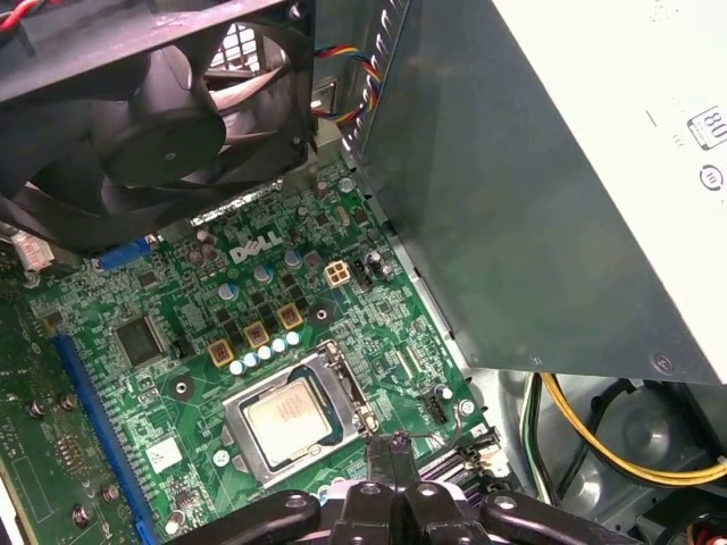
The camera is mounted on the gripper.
1. Of pixel <281, 106> and pixel <670, 417>, which sits deeper in the scene? Answer in a sentence.
Pixel <670, 417> lies farther out.
2. In the actual world, pixel <209, 83> is how far from pixel <568, 396>? Tell me briefly.
Approximately 23.5 cm.
3. Say which is nearer to the lens: pixel <568, 396> or pixel <185, 420>. Answer in a sentence.
Pixel <185, 420> is nearer the lens.
4. From this vantage point, how far off is pixel <656, 429>? Tell me briefly.
25.4 cm from the camera.
5. Please determine how far apart pixel <202, 120> and pixel <185, 420> are. Tell me briefly.
~14.5 cm
6. Along the viewing direction, how far away is pixel <202, 120>? Answer in a sentence.
It's about 12.7 cm away.
